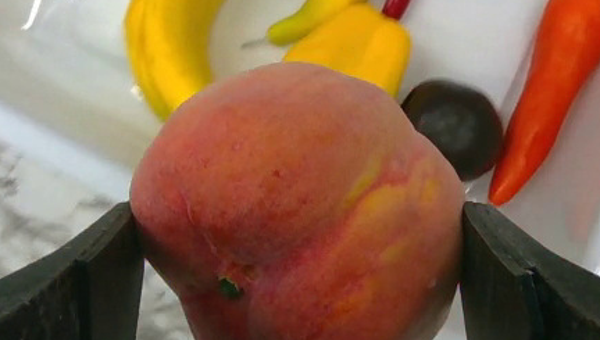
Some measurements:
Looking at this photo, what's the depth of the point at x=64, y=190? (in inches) 16.8 inches.
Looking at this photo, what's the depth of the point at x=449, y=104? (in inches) 12.6 inches.
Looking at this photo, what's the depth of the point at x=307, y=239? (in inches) 4.5 inches.
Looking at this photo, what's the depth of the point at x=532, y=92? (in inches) 13.4 inches.
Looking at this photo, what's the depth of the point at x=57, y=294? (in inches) 3.7 inches.
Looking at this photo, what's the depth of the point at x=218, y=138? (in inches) 4.7 inches.
